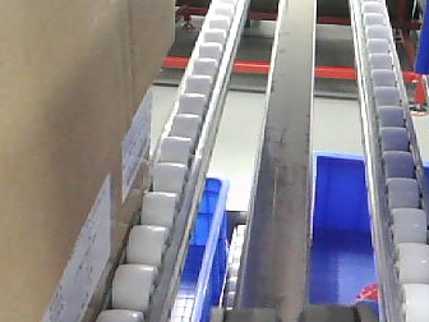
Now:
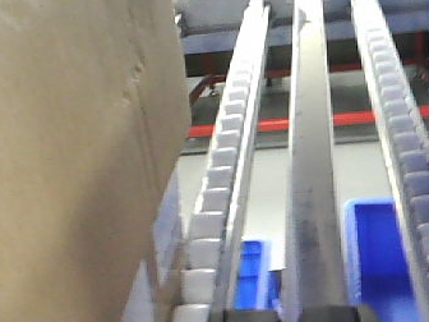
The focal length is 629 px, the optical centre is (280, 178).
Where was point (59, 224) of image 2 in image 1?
[33, 109]
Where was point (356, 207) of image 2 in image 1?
[319, 160]
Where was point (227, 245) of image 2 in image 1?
[192, 173]
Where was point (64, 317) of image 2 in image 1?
[28, 208]
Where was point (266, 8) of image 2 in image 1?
out of view
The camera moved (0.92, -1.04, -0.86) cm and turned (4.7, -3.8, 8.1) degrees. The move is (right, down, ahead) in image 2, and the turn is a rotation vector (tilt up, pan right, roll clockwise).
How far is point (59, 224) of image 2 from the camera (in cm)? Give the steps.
In image 1: (33, 109)
Lens distortion: small
Without the rotation = (33, 109) rotated by (-4.7, 3.8, -8.1) degrees = (77, 193)
Shift in y = 193 − 224 = -31 px
Pixels from centre = 193 − 178 = 15 px
Depth = (focal length × move down − pixels from centre × move ahead) / shift = (629 × (-1.04) − 15 × (-0.86)) / (-31) = (-654.16 − (-12.9)) / (-31) = -641.26 / (-31) = 20.7 cm
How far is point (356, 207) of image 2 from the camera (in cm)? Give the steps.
In image 1: (319, 160)
Lens distortion: small
Without the rotation = (319, 160) rotated by (-4.7, 3.8, -8.1) degrees = (362, 203)
Shift in x = 362 − 356 = 6 px, too small to triangulate
Depth ≈ 111.2 cm
